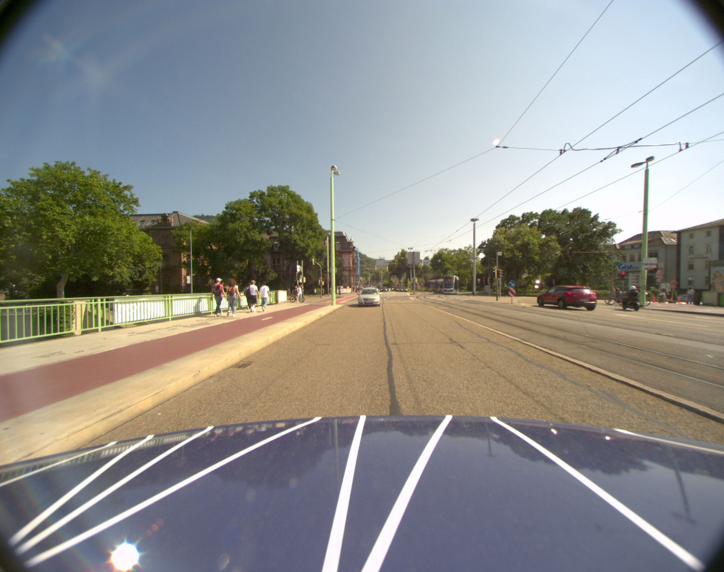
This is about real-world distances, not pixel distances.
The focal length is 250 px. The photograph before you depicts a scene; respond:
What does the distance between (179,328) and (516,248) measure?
5140 centimetres

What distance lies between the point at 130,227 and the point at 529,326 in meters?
42.3

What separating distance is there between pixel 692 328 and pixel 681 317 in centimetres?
547

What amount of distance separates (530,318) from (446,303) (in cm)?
1070

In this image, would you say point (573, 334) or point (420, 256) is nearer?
point (573, 334)

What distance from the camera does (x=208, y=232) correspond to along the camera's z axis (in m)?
44.2

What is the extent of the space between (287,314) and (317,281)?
3798 centimetres

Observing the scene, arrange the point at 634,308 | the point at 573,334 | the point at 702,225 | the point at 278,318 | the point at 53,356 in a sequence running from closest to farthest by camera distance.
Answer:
1. the point at 53,356
2. the point at 573,334
3. the point at 278,318
4. the point at 634,308
5. the point at 702,225

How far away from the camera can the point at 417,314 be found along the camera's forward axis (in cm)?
1380

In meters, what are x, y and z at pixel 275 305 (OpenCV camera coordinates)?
(-7.24, 1.33, 20.93)

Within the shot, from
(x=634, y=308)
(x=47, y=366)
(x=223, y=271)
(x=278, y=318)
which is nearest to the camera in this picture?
(x=47, y=366)

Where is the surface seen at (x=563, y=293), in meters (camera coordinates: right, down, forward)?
(12.60, 0.29, 16.01)

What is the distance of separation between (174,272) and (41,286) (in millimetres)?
19225

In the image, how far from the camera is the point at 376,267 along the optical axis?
6181 cm

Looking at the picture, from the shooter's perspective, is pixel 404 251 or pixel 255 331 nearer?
pixel 255 331

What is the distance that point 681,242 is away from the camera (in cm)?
6660

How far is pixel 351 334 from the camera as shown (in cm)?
895

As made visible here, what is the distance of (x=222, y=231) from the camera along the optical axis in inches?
1721

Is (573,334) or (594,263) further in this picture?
(594,263)

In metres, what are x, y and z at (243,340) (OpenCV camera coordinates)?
(-3.41, 1.48, 7.25)

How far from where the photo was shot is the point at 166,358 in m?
5.50

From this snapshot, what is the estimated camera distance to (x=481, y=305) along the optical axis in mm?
19091

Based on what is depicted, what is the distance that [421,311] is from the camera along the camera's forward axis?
15.4m
